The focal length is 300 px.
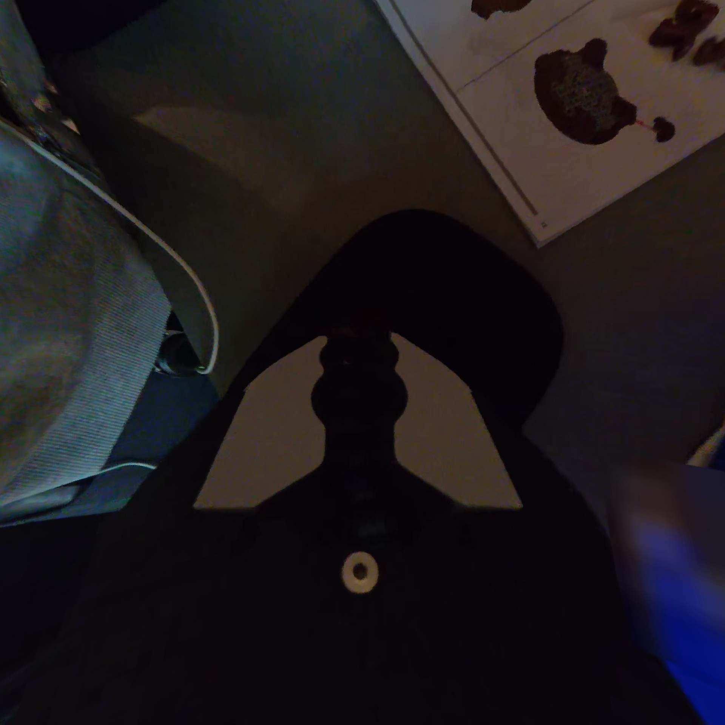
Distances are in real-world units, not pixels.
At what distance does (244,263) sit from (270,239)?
0.81 inches

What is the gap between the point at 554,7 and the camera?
0.535ft

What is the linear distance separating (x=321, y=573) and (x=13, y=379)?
156 millimetres

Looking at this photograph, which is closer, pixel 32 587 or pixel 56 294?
pixel 56 294

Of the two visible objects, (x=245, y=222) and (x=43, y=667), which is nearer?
(x=245, y=222)

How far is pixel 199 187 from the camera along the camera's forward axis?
17.9cm

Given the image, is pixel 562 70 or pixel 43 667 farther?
pixel 43 667

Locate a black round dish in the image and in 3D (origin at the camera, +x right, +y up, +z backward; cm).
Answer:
[451, 274], at (4.4, 4.3, -15.1)

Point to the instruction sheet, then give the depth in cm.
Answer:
(510, 98), 16.4 cm

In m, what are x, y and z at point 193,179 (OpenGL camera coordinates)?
(-0.100, 0.108, -0.180)

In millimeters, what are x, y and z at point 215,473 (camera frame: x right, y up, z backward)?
(-34, -25, -69)

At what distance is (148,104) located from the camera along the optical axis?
7.22 inches

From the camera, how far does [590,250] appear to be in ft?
0.52

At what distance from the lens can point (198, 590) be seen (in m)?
0.05

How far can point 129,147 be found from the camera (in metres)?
0.18

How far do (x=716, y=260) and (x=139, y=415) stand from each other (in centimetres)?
35.1

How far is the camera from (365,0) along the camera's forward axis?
0.568 feet

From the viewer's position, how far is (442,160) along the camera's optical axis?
16.7 cm

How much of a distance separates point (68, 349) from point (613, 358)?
26.6cm
